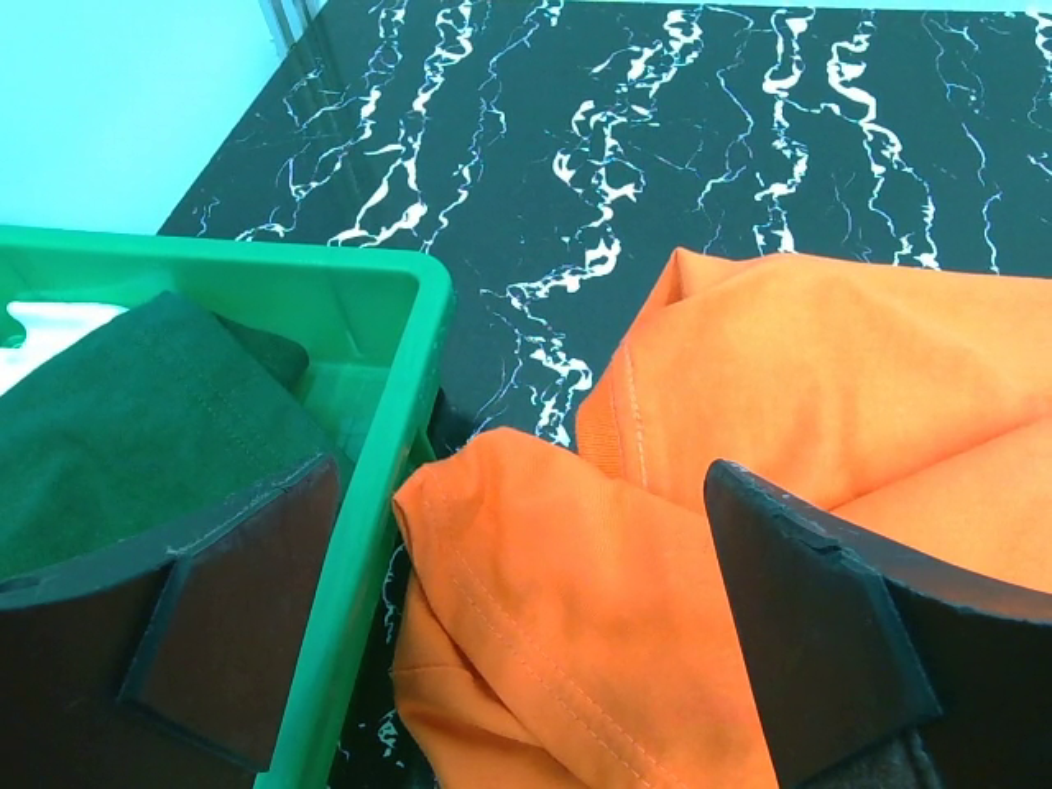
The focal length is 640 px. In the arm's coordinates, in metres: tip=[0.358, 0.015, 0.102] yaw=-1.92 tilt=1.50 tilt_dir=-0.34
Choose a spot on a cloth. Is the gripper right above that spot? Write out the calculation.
Cloth: at (567, 658)
Spot straight below the gripper: (536, 583)
Gap right in the image ≈ 0.009 m
Gap up in the image ≈ -0.022 m
Image right, in the arm's axes = (cos(yaw), sin(yaw)) = (cos(-1.92), sin(-1.92)) = (-0.342, -0.940)
Image up, in the arm's axes = (-sin(yaw), cos(yaw)) = (0.940, -0.342)
Move = gap right · image right + gap up · image up = 0.009 · (-0.342, -0.940) + (-0.022) · (0.940, -0.342) = (-0.024, -0.001) m
Target = tip + move = (0.358, 0.015) + (-0.024, -0.001) = (0.334, 0.014) m
Length of the move = √((-0.024)² + (-0.001)²) = 0.024 m
Lined up (within 0.02 m)? 0.024 ≥ 0.02, so no
